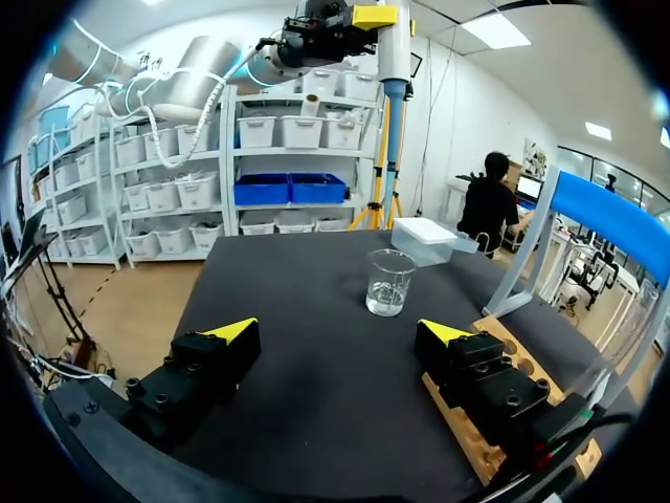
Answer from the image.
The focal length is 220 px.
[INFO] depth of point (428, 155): 232.3 cm
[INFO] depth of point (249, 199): 151.7 cm
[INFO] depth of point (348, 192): 185.4 cm
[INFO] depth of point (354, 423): 16.1 cm
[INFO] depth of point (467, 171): 256.6 cm
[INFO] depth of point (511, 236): 254.0 cm
